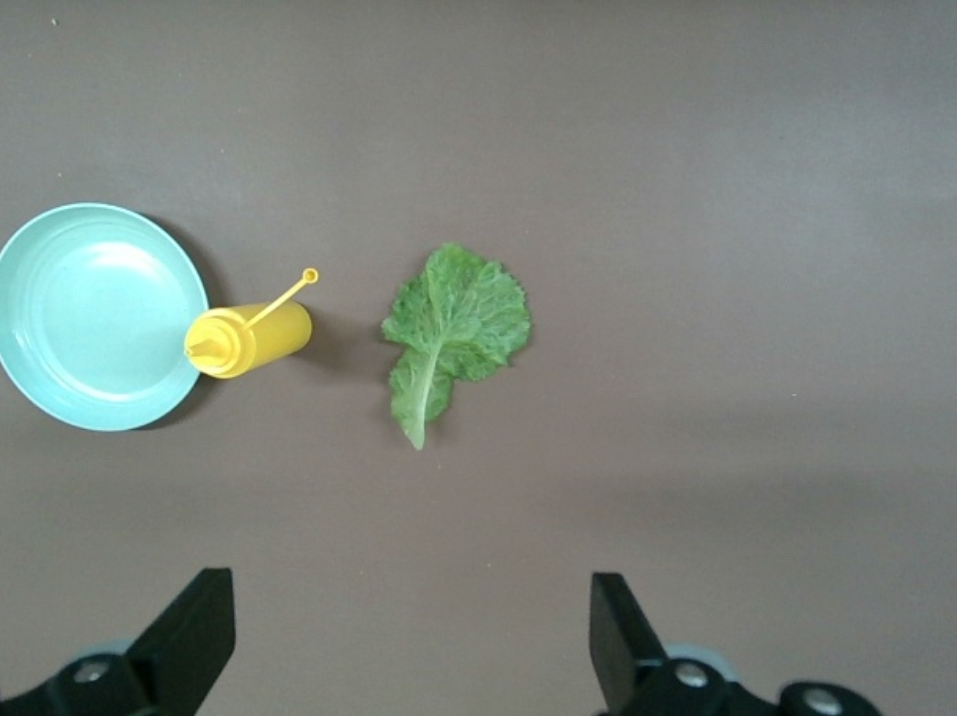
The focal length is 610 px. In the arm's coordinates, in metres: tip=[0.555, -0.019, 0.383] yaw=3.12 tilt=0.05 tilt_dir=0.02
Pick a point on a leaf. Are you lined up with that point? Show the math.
Leaf: at (459, 319)
Spot straight below the gripper: (463, 381)
Offset right in the picture ≈ -0.001 m
Offset up in the picture ≈ 0.056 m
Picture right, in the arm's axes = (cos(yaw), sin(yaw)) = (cos(3.12), sin(3.12)) = (-1.000, 0.022)
Picture up, in the arm's axes = (-sin(yaw), cos(yaw)) = (-0.022, -1.000)
Move = offset right × picture right + offset up × picture up = -0.001 × (-1.000, 0.022) + 0.056 × (-0.022, -1.000) = (0.000, -0.056) m
New position = tip + move = (0.555, -0.019) + (0.000, -0.056) = (0.555, -0.075) m
Distance to move = √(0.000² + (-0.056)²) = 0.056 m
Lined up (within 0.02 m)? 0.056 ≥ 0.02, so no
